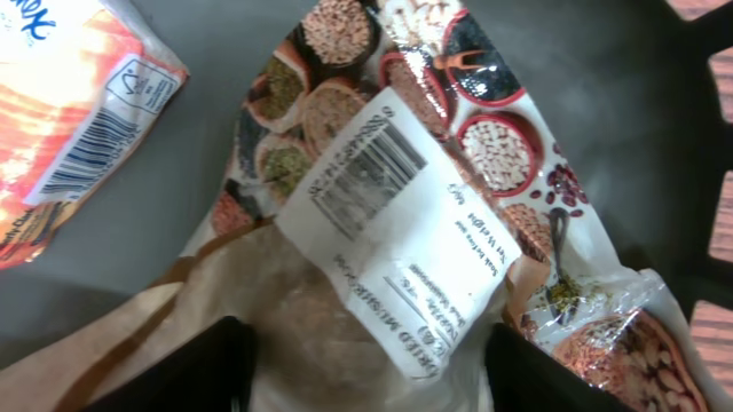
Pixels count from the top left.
Suppose the picture is drawn on a screen starting at its bottom row. Which shows up first, the barcode at (349, 190) or the packet at (93, 76)? The barcode
To move the packet at (93, 76) onto the spot of the barcode at (349, 190) by the shortest path, which way does it go in the image, left or right? Right
Picture this frame reflected across its vertical center line. On which side of the packet at (93, 76), right or left, does the barcode at (349, 190) land? Left
In a 180-degree rotated copy of this photo, is the gripper to the left of the white label at (141, 84)? Yes
